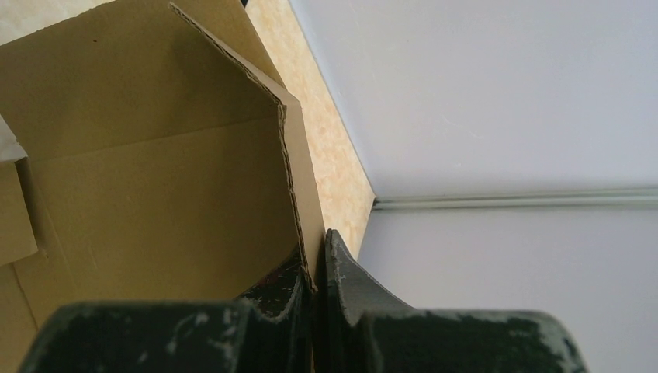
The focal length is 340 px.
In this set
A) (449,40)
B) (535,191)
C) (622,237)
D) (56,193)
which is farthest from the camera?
(535,191)

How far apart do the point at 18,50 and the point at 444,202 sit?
0.81 meters

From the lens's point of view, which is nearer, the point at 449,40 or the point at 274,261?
the point at 274,261

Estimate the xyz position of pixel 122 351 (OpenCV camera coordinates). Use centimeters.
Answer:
(-1.9, 1.5, 3.0)

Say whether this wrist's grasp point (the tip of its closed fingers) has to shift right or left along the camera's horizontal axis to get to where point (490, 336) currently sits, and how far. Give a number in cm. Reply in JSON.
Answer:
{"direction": "right", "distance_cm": 1.9}

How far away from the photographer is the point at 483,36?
542mm

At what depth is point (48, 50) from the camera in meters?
0.17

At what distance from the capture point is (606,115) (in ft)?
1.89

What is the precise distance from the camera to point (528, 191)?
0.76 metres

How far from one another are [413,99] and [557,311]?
0.47m

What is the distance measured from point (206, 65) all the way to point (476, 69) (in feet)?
1.83

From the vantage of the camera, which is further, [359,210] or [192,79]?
[359,210]

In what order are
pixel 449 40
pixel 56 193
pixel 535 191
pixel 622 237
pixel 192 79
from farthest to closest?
1. pixel 535 191
2. pixel 622 237
3. pixel 449 40
4. pixel 56 193
5. pixel 192 79

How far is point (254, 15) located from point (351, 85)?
25.8 centimetres

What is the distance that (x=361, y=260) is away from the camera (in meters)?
0.83

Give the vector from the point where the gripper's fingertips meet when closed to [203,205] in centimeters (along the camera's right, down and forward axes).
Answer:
(-5.8, -1.2, 1.6)

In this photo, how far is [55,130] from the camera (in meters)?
0.17

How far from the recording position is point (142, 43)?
15.7cm

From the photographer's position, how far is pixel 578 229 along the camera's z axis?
673 mm

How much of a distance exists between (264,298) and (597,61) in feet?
2.17

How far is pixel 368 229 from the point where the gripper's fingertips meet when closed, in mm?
754

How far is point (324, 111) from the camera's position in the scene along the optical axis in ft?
2.15

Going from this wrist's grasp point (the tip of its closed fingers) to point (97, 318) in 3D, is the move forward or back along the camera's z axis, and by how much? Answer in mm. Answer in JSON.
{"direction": "back", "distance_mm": 117}

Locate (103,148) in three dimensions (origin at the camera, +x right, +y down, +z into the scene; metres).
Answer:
(-0.118, -0.021, 0.174)

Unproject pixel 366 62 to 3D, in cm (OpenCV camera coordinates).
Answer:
(7.2, -24.1, 64.1)

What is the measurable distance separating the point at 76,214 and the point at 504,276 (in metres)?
0.71
